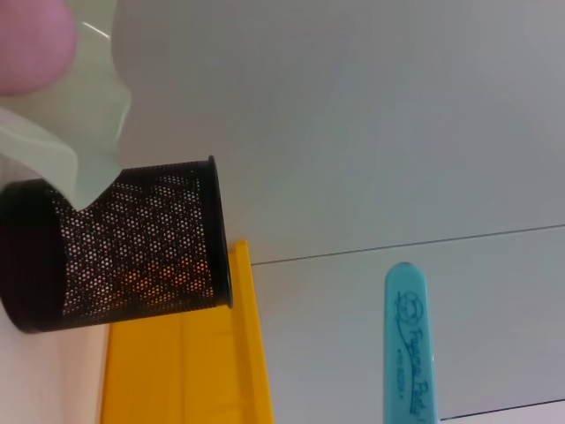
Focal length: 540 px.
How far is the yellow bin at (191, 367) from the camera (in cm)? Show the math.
True size: about 12.2 cm
Edges: (109, 333), (259, 333)
Apparent size = 259 - 109 = 150 px
Distance = focal length * true size / apparent size = 540 * 12.2 / 150 = 43.9 cm
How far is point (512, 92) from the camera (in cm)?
42.4
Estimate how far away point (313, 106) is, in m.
0.408
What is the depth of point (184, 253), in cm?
25.2
